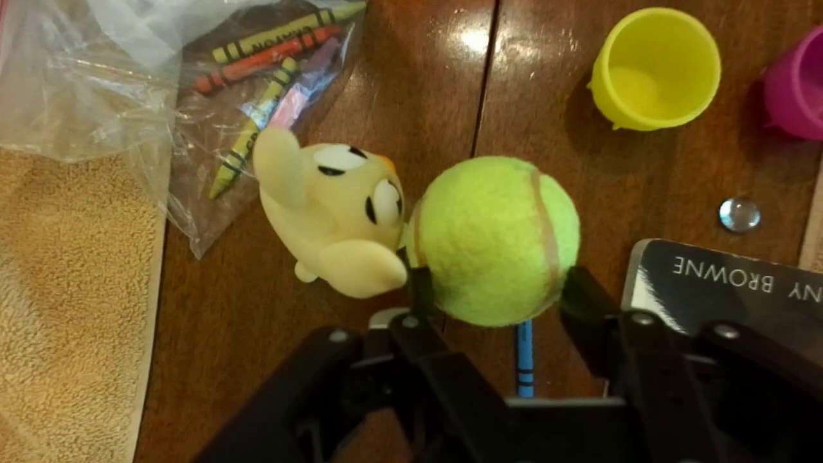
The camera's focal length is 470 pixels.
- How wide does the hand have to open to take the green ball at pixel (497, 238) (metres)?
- 0.056 m
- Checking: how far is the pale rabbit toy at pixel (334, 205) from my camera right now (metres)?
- 0.159 m
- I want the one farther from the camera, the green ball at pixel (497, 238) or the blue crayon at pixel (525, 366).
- the blue crayon
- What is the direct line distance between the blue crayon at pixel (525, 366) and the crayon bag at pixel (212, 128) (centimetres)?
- 20.6 cm
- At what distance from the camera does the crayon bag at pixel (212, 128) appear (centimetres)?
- 24.5 cm
